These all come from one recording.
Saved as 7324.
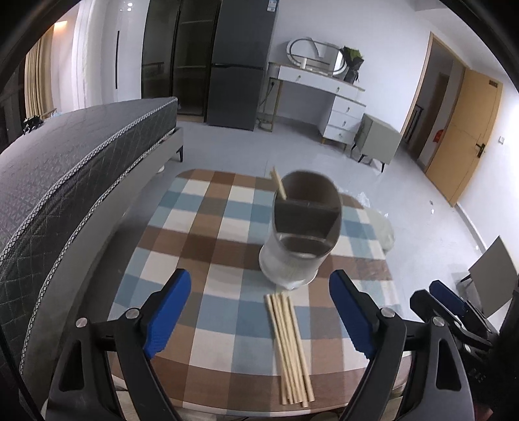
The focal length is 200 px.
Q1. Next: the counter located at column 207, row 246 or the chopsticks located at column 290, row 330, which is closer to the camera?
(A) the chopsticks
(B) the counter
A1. (A) the chopsticks

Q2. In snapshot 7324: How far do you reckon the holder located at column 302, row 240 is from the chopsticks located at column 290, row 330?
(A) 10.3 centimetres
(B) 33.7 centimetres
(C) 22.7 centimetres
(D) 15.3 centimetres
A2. (D) 15.3 centimetres

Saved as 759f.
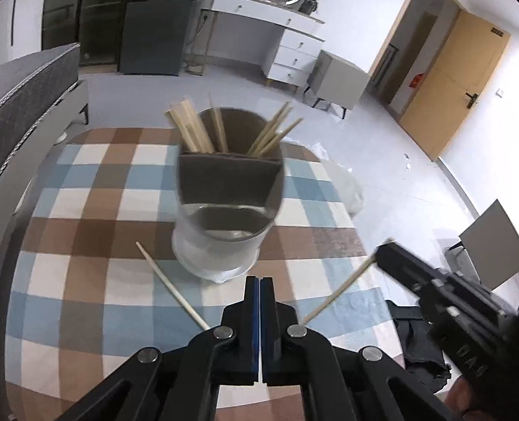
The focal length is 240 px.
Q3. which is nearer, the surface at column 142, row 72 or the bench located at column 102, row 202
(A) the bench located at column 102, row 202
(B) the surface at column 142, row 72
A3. (A) the bench located at column 102, row 202

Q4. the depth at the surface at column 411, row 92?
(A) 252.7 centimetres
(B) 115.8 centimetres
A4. (A) 252.7 centimetres

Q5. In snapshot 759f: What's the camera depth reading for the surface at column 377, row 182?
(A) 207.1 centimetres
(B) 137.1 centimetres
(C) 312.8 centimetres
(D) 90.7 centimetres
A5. (B) 137.1 centimetres

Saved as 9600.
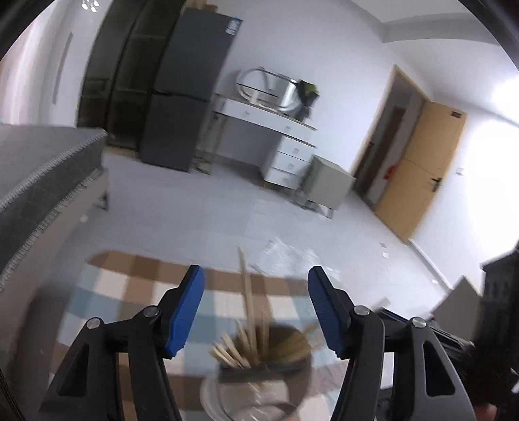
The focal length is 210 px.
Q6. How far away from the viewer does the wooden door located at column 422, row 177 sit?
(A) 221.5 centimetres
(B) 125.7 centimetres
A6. (A) 221.5 centimetres

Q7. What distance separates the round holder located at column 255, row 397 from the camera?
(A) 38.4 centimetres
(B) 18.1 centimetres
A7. (B) 18.1 centimetres

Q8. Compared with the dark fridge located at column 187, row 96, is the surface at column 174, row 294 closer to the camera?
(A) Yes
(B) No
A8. (A) Yes

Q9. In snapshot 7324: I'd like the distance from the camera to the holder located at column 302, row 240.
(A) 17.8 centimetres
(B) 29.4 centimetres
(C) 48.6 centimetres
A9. (B) 29.4 centimetres

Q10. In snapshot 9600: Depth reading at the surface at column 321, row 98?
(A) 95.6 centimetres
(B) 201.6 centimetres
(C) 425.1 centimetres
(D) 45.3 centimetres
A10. (B) 201.6 centimetres

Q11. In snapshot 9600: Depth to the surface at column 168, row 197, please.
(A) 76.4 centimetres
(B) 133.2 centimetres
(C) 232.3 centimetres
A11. (B) 133.2 centimetres

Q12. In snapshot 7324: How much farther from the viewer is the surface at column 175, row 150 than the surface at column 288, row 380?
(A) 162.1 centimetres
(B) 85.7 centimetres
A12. (B) 85.7 centimetres

